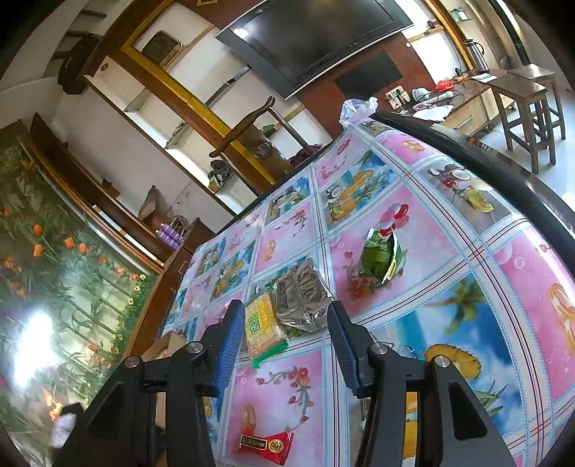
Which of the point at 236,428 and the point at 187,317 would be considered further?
the point at 187,317

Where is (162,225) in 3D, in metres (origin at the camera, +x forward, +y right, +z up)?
(1.528, -0.944, 0.179)

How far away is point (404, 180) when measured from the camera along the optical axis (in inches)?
9.39

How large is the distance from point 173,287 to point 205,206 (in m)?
0.744

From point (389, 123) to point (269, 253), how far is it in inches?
14.07

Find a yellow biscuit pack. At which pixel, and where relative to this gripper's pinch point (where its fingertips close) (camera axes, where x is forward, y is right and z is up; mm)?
(264, 329), offset (115, -24, -58)

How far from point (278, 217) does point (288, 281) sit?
24.0 cm

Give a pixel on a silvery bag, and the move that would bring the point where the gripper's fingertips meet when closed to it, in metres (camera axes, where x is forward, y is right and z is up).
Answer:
[302,294], offset (0.106, 0.019, -0.014)

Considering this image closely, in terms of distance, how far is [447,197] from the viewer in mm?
175

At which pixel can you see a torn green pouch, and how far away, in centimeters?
(378, 257), 18.1 centimeters

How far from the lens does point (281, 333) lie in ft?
0.742

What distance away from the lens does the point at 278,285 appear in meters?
0.274

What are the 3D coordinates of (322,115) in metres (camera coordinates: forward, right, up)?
(1.333, 0.272, 0.930)

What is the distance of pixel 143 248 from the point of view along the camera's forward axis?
4.973ft

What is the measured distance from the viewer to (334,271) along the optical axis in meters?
0.256

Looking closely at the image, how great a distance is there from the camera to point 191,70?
1.095 metres

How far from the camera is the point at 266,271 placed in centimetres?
36.3

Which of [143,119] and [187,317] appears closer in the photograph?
[187,317]

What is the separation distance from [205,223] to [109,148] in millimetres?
1217
